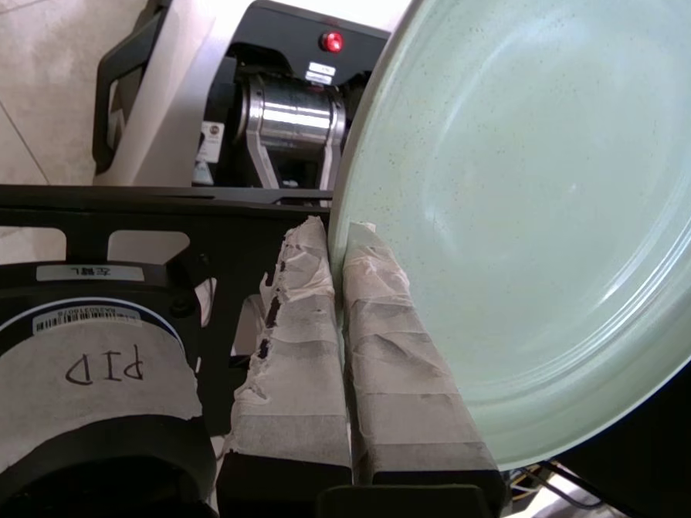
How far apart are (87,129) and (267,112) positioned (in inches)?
13.28

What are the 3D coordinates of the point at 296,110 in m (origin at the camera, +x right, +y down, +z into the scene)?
(-0.078, -0.233, 0.790)

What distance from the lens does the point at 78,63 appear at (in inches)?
30.61

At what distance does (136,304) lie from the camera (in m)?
0.20

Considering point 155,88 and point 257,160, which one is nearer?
point 155,88

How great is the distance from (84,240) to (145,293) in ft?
0.11

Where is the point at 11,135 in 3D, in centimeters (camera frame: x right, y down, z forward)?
(-55.9, -20.8, 78.6)

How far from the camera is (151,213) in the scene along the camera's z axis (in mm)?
211

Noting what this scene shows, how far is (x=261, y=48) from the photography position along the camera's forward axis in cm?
67.8

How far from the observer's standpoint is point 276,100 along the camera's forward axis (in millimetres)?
767

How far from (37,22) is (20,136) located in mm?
187

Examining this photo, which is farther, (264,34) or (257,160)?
(257,160)

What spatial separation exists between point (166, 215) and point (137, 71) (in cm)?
51.7

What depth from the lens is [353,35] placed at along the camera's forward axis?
70.9cm

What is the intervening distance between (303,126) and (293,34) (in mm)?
160

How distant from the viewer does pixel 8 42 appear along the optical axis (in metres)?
0.72

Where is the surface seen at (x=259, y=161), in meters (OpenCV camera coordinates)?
(-0.135, -0.152, 0.776)

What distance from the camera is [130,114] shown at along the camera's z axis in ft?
2.12

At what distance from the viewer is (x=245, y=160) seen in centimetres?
78.2

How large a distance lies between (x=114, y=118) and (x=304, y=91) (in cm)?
28.5
